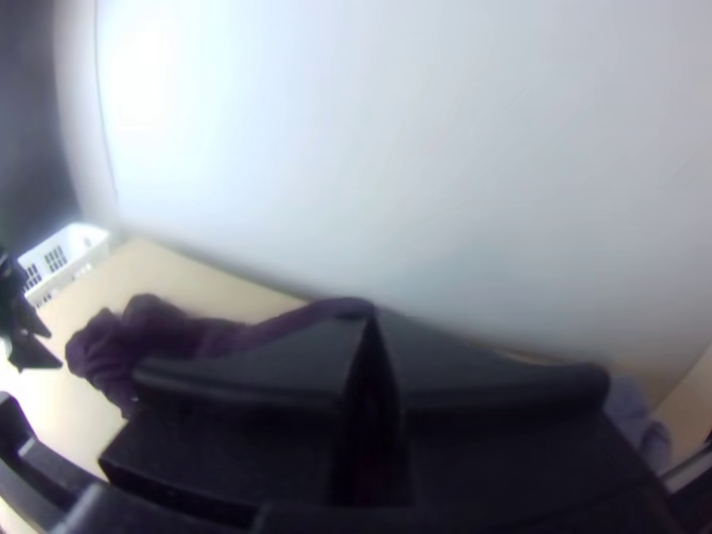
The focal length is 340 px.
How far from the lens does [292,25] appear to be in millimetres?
470

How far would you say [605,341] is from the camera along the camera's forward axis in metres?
0.558

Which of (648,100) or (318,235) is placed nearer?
(648,100)

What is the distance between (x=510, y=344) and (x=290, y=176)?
568 mm

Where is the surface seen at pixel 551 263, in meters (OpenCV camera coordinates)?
(0.340, 0.002, 0.526)

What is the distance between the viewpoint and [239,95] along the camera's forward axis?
23.10 inches

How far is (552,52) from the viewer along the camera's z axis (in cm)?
34.9

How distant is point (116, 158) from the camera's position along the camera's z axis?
2.950ft

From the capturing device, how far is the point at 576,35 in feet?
1.042

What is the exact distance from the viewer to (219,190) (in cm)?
74.0

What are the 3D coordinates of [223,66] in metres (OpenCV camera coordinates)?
(-0.276, -0.396, 0.564)

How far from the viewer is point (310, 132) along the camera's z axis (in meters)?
0.572

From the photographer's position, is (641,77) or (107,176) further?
(107,176)

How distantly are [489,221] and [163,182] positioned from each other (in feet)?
2.745

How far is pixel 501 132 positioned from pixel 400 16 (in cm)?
23.7

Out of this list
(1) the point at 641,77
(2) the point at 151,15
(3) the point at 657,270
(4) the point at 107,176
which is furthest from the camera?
(4) the point at 107,176

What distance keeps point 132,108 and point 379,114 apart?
2.479 ft

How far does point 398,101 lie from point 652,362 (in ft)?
2.599

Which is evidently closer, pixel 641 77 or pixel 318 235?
pixel 641 77

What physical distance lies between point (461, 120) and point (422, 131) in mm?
65

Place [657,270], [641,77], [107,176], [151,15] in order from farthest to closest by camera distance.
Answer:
[107,176] > [151,15] > [657,270] > [641,77]

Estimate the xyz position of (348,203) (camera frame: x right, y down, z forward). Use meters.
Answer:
(-0.014, -0.117, 0.621)

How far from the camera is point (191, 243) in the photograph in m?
0.899
